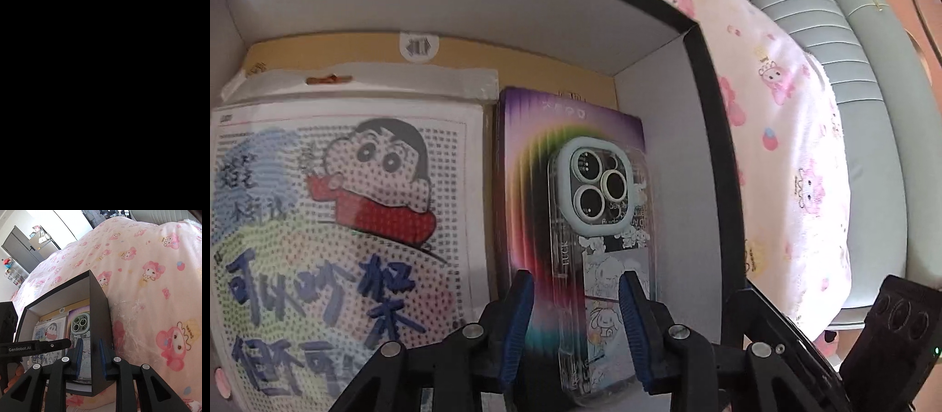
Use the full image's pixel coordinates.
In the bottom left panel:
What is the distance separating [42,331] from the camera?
268 mm

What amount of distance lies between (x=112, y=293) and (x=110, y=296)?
0.038 ft

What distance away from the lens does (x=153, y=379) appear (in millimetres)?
52

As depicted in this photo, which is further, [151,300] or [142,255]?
[142,255]

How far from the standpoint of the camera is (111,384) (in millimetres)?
139

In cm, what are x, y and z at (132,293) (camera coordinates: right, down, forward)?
(8.1, -4.6, 23.7)

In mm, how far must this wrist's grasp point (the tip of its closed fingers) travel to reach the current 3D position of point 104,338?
33

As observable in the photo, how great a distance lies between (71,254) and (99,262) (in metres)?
0.47

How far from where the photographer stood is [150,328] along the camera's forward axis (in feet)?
0.55

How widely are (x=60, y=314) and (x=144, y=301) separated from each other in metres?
0.25

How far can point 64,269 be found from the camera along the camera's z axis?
54.6 cm

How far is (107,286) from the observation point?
11.56 inches

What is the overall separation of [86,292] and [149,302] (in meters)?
0.16

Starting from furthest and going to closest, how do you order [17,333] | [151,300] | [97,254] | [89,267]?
1. [97,254]
2. [89,267]
3. [17,333]
4. [151,300]

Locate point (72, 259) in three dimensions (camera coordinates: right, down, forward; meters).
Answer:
(-0.200, -0.384, 0.605)

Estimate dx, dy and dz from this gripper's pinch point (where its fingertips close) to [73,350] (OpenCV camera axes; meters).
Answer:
(-0.015, -0.003, -0.037)

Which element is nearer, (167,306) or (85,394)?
(85,394)

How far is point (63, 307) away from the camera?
12.13 inches

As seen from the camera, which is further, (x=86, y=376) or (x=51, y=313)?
(x=51, y=313)

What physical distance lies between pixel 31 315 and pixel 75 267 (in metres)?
0.35

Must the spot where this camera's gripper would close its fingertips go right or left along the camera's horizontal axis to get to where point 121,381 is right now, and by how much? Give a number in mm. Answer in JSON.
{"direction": "right", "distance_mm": 28}

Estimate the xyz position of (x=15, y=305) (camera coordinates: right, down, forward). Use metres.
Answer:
(-0.954, -0.082, 0.752)

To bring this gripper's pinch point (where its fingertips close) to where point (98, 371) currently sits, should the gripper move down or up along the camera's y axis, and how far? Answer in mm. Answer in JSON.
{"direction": "down", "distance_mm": 34}

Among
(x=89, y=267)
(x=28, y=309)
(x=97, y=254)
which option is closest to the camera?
(x=28, y=309)

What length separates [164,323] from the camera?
6.02 inches

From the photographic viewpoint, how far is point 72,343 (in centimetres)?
19.3

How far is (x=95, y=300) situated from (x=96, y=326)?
0.05 m
